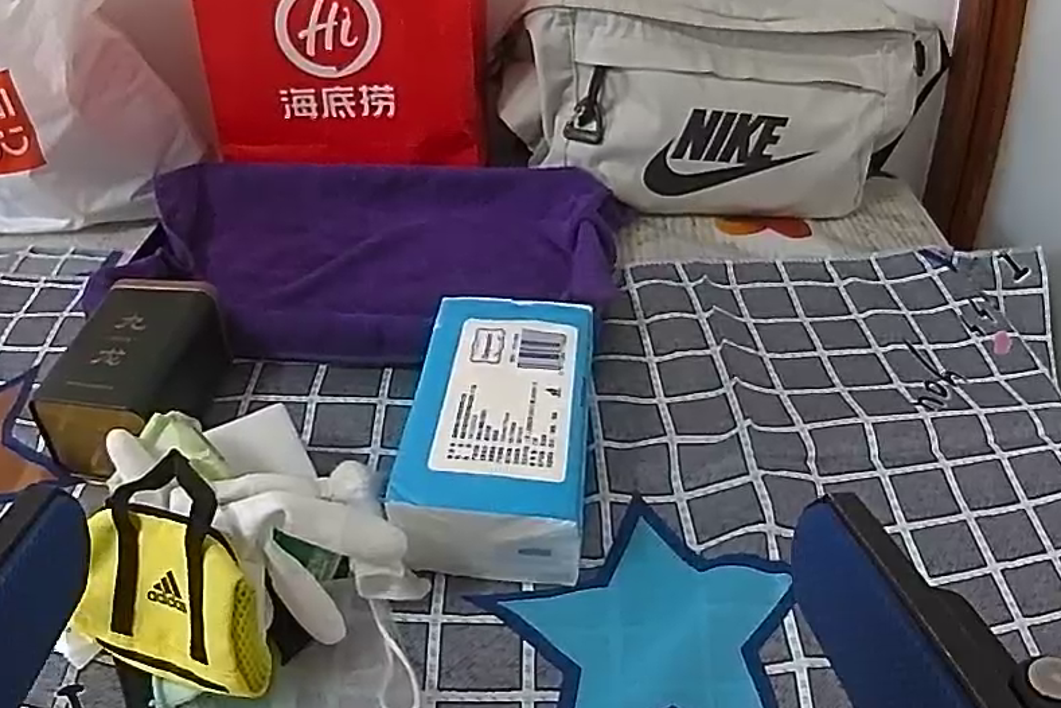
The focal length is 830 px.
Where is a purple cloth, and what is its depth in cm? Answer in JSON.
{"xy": [316, 260], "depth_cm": 62.8}
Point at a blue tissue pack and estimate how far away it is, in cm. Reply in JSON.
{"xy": [488, 485], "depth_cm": 36.8}
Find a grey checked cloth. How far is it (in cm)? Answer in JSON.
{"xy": [749, 388], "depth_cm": 48.1}
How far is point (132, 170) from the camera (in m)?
0.67
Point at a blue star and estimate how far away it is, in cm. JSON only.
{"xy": [660, 637], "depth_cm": 34.6}
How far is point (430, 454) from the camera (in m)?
0.39
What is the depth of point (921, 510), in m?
0.39
